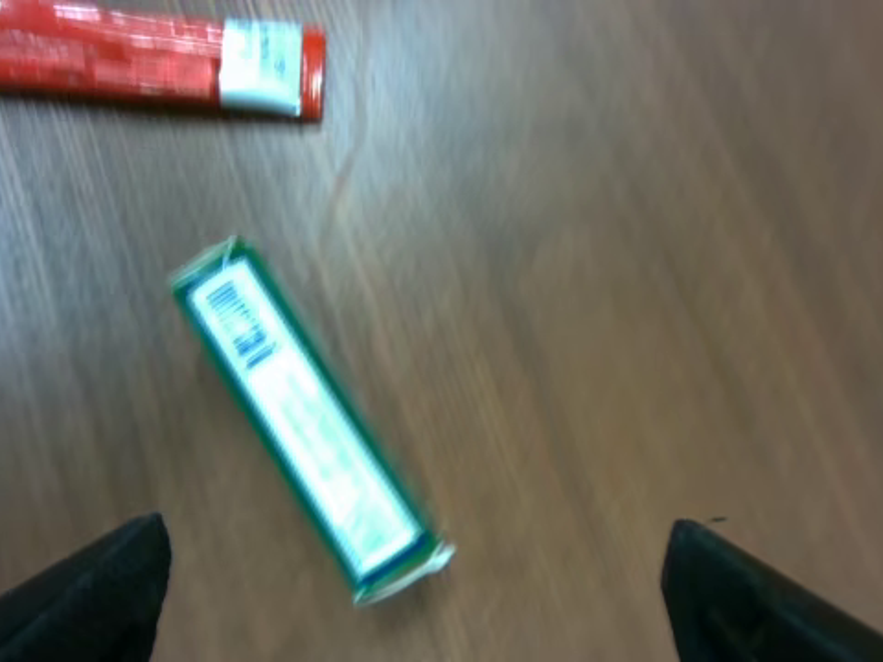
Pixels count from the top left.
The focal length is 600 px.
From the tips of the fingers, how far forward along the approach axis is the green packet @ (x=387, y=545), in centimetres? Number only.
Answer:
3.7
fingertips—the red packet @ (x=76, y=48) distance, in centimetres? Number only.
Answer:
18.1
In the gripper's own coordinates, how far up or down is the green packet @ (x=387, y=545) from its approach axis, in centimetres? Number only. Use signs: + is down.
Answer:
3.5
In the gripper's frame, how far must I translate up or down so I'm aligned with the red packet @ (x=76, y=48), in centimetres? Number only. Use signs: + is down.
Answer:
-7.4
